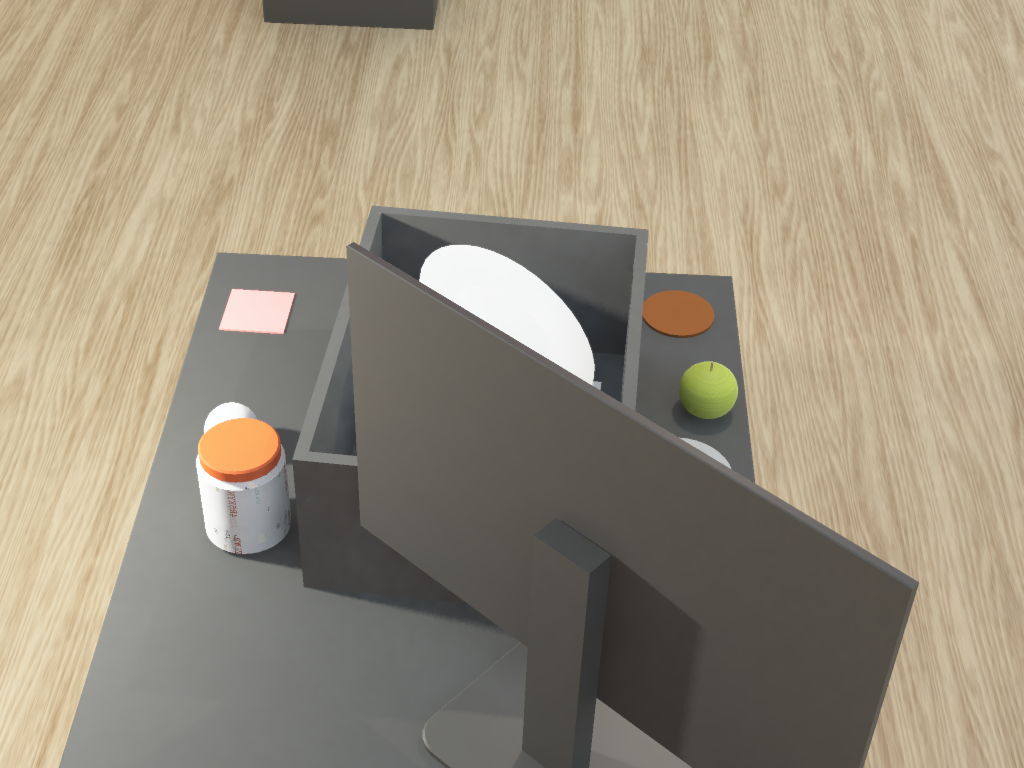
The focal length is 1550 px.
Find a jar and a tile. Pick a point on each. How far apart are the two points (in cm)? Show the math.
Jar: pixel (243, 485), depth: about 145.2 cm
Tile: pixel (257, 311), depth: about 179.9 cm
Difference across the image: about 18.5 cm
Depth difference = 179.9 - 145.2 = 34.7 cm
Straight-line distance = sqrt(difference across the image^2 + depth difference^2) = sqrt(18.5^2 + 34.7^2) = 39.3 cm
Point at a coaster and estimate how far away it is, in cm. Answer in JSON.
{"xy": [678, 314], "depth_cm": 181.5}
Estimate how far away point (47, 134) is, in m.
3.55
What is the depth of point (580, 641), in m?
1.19
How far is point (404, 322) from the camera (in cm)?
119.4
